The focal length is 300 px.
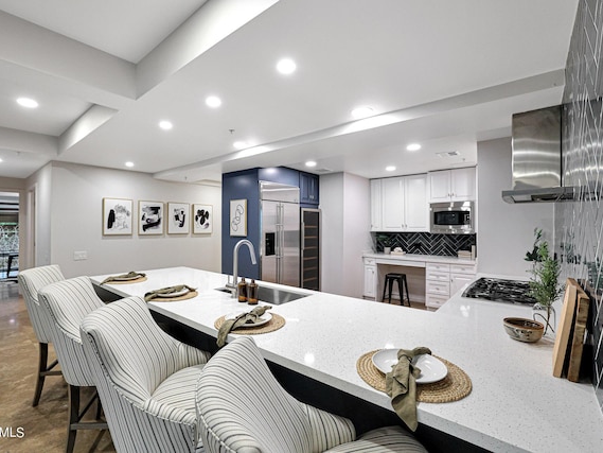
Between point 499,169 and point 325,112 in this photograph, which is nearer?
point 325,112

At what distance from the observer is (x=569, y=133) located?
5.62 ft

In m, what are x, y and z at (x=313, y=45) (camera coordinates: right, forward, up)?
(0.06, 1.58, 0.94)

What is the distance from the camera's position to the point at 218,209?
6.55m

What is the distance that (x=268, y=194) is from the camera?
14.9 feet

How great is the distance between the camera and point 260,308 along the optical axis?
1.60 m

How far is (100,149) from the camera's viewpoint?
141 inches

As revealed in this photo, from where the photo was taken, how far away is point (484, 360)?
118cm

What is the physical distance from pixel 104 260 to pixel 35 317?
295 centimetres

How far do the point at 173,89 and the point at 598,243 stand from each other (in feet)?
7.55

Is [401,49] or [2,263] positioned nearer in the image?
[401,49]

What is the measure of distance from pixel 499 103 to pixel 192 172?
411 centimetres

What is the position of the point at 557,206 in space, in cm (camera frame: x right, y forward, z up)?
(201, 249, 16)

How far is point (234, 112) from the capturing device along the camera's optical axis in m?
2.53

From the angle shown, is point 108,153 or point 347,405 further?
point 108,153

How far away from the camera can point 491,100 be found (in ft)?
6.85

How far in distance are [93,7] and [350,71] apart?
1.45m

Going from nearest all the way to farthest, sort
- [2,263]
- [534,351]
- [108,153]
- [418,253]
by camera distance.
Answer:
[534,351]
[108,153]
[418,253]
[2,263]

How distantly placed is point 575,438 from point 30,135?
204 inches

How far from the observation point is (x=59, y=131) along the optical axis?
3616mm

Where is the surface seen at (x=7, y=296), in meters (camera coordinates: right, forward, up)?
(-5.58, 5.49, -1.33)

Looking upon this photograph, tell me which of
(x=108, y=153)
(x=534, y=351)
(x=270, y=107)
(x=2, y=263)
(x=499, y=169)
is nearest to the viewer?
(x=534, y=351)

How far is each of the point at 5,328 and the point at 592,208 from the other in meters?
5.70
